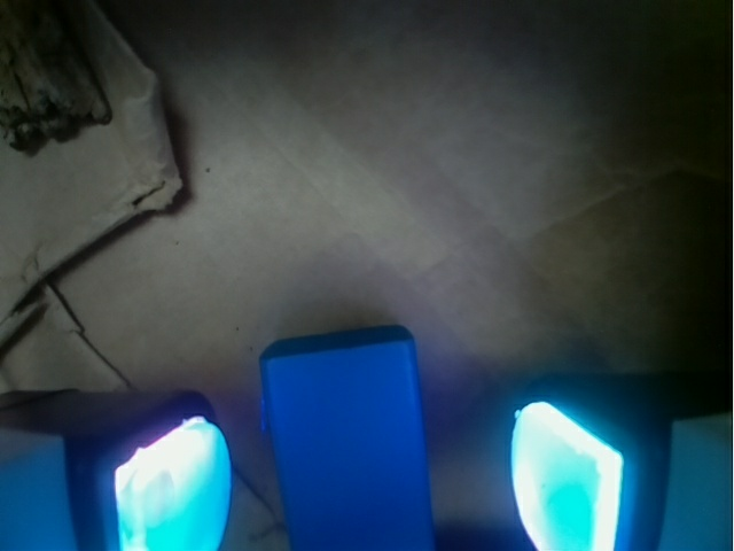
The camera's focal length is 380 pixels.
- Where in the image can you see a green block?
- not in view
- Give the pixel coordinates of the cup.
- cup not visible
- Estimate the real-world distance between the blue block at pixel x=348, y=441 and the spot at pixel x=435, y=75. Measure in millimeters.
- approx. 68 mm
